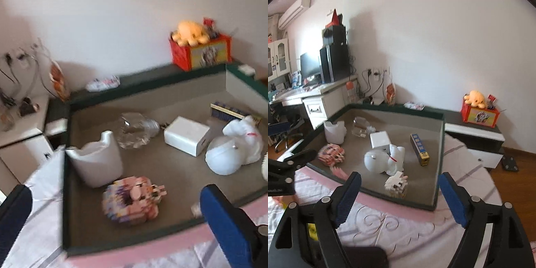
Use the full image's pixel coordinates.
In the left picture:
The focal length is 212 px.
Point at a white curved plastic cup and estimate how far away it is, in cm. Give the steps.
Pixel: (96, 162)
Endpoints: (77, 170), (120, 151)
Apparent span = √((120 - 77)² + (170 - 151)²) = 47 px
Real span ≈ 5.3 cm
Depth = focal length × real span / apparent span = 212 × 5.3 / 47 = 23.9 cm
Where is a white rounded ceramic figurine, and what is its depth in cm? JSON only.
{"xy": [233, 149], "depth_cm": 18.4}
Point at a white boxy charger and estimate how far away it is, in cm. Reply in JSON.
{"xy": [185, 135], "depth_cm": 24.7}
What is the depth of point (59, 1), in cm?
96.4
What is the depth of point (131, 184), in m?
0.211
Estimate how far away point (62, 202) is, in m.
0.176
